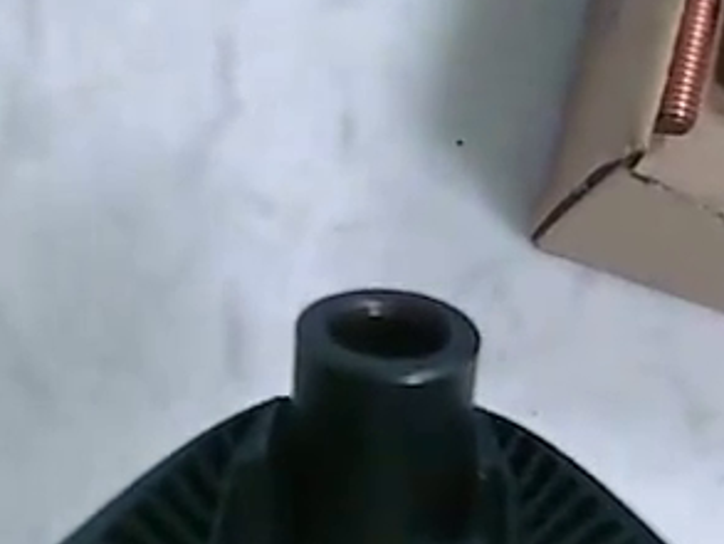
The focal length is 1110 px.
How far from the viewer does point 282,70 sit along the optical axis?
0.204 m

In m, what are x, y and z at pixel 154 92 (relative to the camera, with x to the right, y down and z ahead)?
(-0.037, -0.032, 0.200)

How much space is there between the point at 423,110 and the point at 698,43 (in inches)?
2.03

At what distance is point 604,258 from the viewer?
0.631 ft

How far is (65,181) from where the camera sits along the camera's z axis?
0.195 m

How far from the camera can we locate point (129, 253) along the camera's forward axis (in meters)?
0.193

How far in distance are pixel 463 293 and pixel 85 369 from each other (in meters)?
0.065

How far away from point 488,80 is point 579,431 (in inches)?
2.63

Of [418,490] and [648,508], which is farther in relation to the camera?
[648,508]

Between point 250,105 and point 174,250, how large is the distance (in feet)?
0.099

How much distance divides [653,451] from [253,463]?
98 mm

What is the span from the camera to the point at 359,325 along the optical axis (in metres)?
0.129

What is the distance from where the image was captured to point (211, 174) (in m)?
0.198

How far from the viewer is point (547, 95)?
0.207 metres

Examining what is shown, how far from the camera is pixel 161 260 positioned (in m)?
0.193

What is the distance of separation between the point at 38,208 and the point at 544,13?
3.91 inches

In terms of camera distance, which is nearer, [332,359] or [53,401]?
[332,359]

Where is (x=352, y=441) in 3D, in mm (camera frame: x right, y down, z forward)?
(-1, 18, 118)

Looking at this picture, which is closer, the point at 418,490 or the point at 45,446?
the point at 418,490

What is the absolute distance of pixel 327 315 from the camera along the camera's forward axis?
0.126 metres

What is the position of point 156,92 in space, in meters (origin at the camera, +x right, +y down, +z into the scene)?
(-0.036, -0.032, 0.200)
